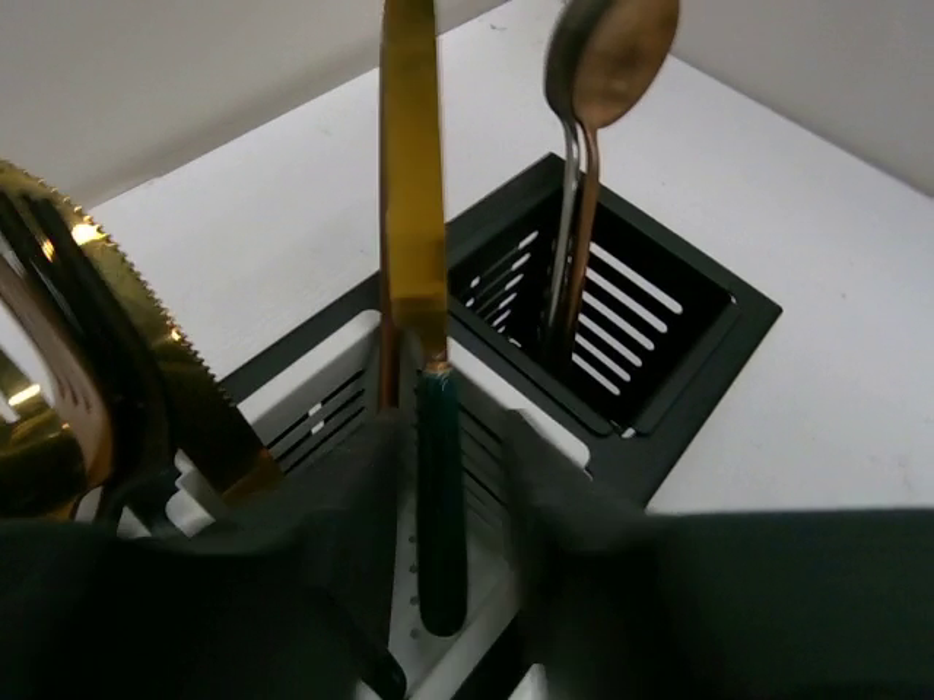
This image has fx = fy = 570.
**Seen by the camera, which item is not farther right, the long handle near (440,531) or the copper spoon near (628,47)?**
the long handle

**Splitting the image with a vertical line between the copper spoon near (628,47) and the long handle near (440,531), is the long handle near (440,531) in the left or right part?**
left

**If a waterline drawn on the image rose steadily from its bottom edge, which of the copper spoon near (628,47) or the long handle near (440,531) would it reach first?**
the long handle

